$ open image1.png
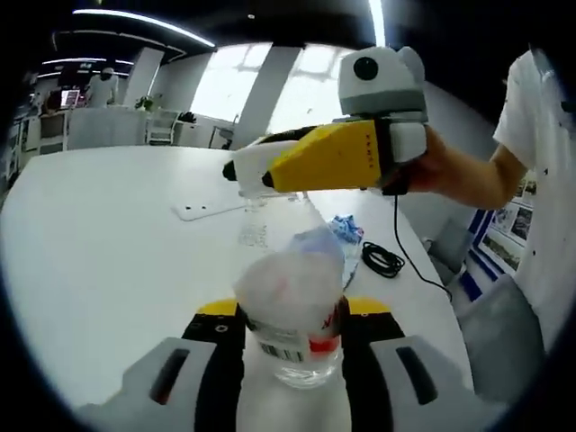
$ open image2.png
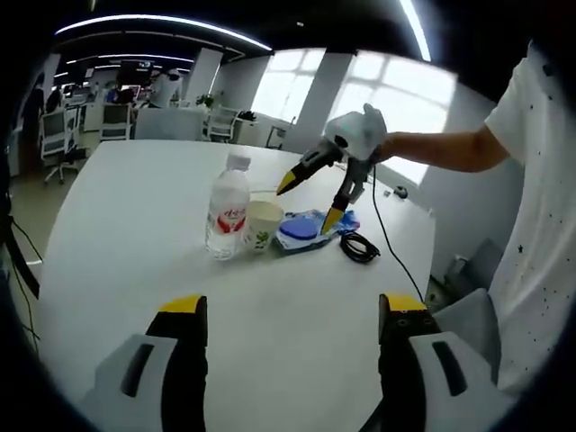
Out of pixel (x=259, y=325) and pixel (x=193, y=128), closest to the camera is pixel (x=259, y=325).
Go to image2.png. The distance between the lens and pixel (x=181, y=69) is three hundred sixty-eight centimetres.
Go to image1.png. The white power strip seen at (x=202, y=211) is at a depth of thirty-two centimetres.
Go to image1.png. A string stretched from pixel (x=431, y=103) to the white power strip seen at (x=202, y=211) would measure two hundred eighty-seven centimetres.
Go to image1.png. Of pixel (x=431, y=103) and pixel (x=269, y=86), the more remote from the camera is pixel (x=269, y=86).
